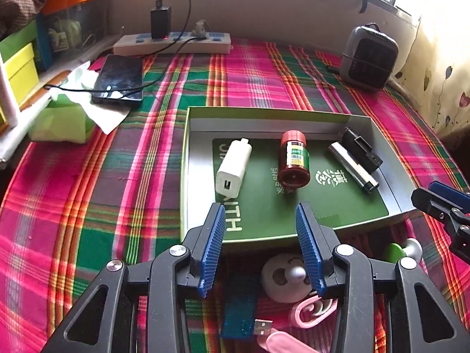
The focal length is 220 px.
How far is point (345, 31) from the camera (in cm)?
51.5
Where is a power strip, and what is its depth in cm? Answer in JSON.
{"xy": [217, 43], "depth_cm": 39.2}
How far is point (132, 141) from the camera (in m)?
0.216
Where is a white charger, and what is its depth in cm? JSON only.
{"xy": [230, 173], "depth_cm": 16.9}
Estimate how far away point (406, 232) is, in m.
0.196
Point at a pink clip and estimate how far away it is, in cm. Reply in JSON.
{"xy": [317, 308], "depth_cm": 12.6}
